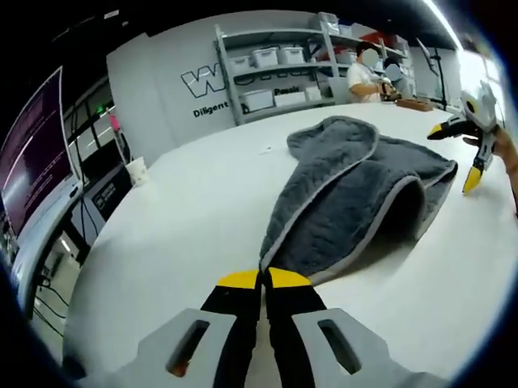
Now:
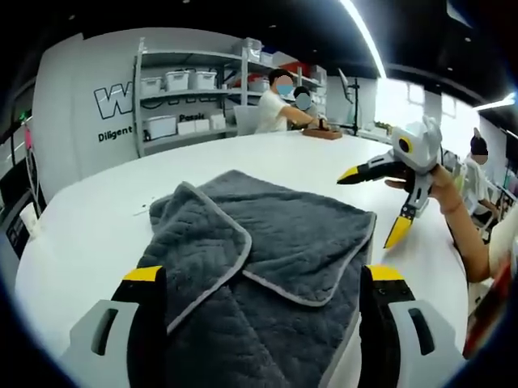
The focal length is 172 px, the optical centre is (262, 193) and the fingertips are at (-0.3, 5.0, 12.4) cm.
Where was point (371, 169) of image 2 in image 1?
[451, 126]
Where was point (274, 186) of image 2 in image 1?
[381, 136]
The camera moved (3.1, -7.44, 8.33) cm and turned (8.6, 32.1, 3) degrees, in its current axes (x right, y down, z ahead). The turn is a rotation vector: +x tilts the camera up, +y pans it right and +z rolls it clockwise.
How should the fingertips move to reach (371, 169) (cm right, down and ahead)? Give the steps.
Match in image 1: (451, 126)
Lens distortion: too large to triangulate
Estimated depth ≈ 26.2 cm
Right of the camera ≈ 19.8 cm
Down from the camera ≈ -4.3 cm
Offset = (right, down, depth) - fingertips = (19.8, -4.3, 26.2) - (-0.3, 5.0, 12.4) = (20.1, -9.3, 13.8) cm
Between the fingers? no
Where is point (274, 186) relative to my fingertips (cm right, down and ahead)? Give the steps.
Match in image 1: (381, 136)
Lens distortion: too large to triangulate
Estimated depth ≈ 36.9 cm
Right of the camera = (x - centre x) × depth / focal length = (274 - 262) × 36.9 / 172 = 2.6 cm
Down from the camera = (y - centre y) × depth / focal length = (186 - 193) × 36.9 / 172 = -1.5 cm
Offset = (right, down, depth) - fingertips = (2.6, -1.5, 36.9) - (-0.3, 5.0, 12.4) = (2.9, -6.5, 24.5) cm
Between the fingers? no
